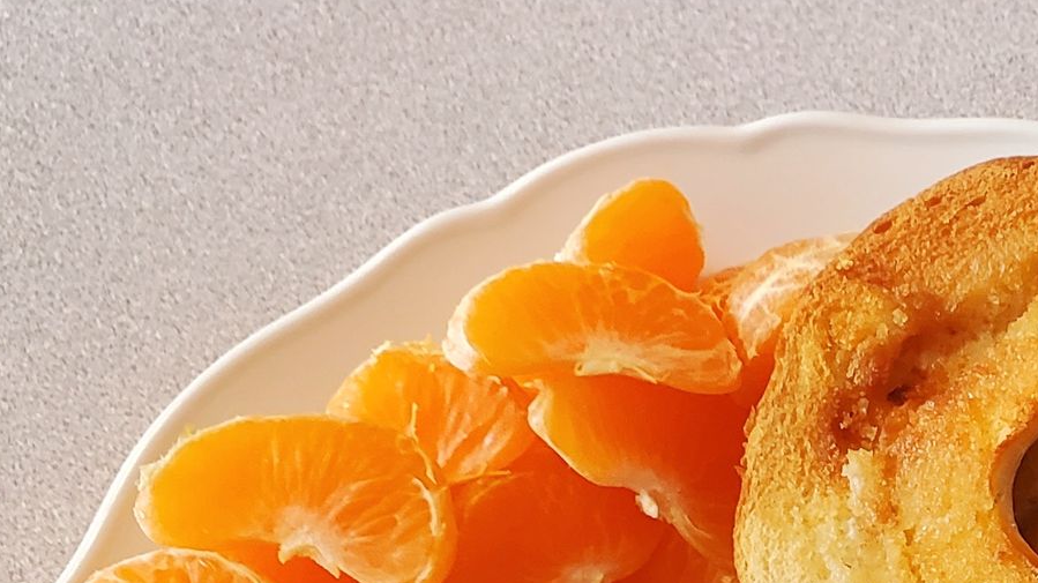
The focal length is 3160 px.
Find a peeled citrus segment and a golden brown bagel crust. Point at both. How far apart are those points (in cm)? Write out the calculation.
Peeled citrus segment: pixel (307, 498), depth ≈ 46.9 cm
Golden brown bagel crust: pixel (956, 569), depth ≈ 46.8 cm
Offset in the image plane ≈ 9.7 cm
Depth offset = 46.9 − 46.8 = 0.1 cm
Distance = √(offset in the image plane² + depth offset²) = √(9.7² + 0.1²) = 9.7 cm
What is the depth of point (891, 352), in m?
0.480
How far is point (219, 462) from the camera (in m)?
0.472
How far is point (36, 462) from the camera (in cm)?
55.4
